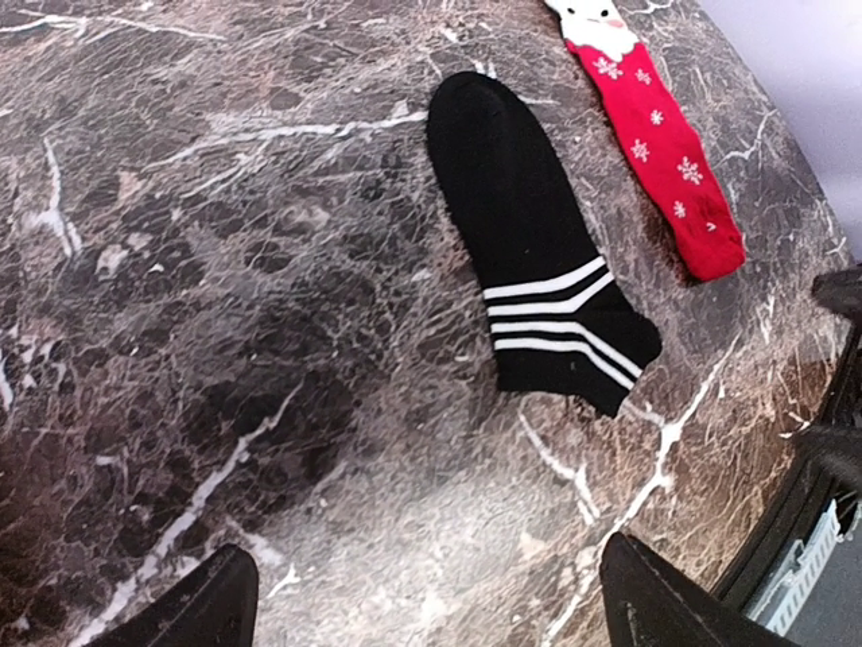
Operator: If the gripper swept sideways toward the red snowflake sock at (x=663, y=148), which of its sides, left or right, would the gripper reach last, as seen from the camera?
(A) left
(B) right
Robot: (B)
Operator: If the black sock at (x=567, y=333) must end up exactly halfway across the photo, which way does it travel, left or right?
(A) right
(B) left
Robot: (B)
